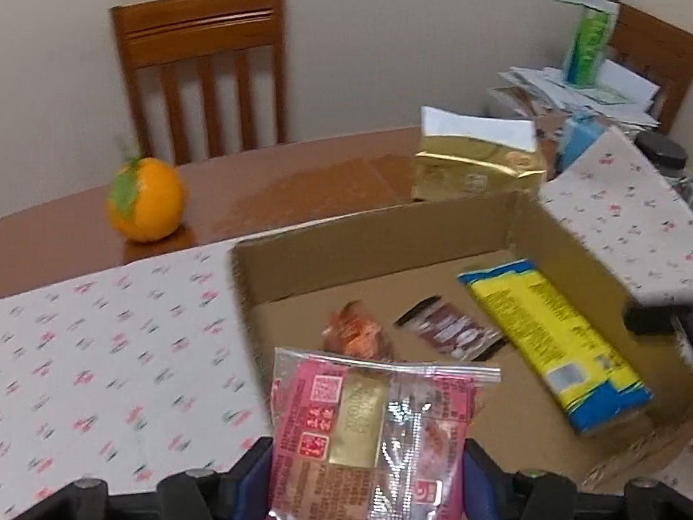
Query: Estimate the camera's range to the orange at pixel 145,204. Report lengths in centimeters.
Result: 42.1 cm.
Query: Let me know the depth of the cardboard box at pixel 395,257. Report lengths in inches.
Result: 16.1 in.
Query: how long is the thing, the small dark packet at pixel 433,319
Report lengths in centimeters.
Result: 7.0 cm.
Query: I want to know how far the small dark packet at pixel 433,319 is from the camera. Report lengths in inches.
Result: 14.6 in.
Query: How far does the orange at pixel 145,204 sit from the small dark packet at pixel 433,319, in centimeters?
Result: 27.3 cm.
